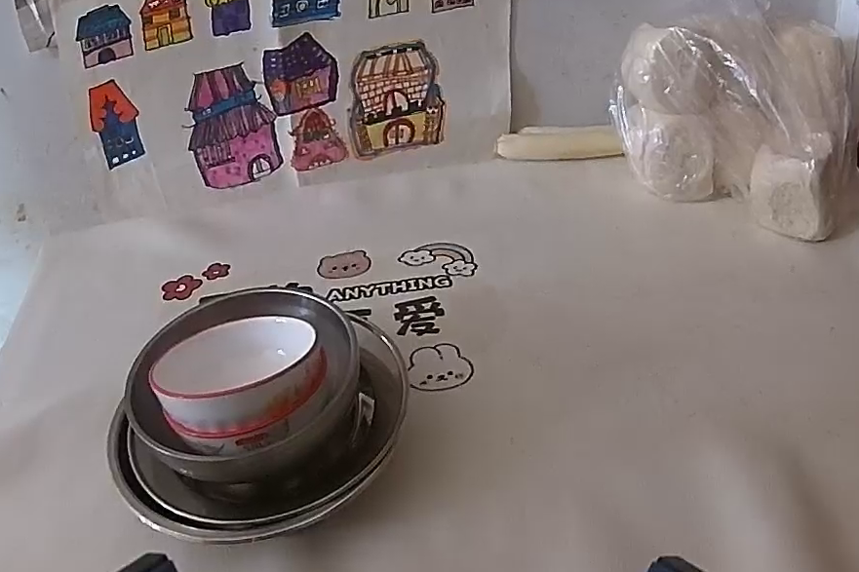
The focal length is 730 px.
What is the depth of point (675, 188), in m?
0.545
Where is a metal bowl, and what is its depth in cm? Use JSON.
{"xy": [334, 328], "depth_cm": 38.0}
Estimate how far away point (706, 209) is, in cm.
54.3
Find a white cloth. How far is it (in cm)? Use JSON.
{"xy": [828, 420], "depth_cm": 37.6}
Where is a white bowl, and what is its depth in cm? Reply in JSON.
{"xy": [232, 381], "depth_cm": 35.5}
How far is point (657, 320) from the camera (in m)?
0.454
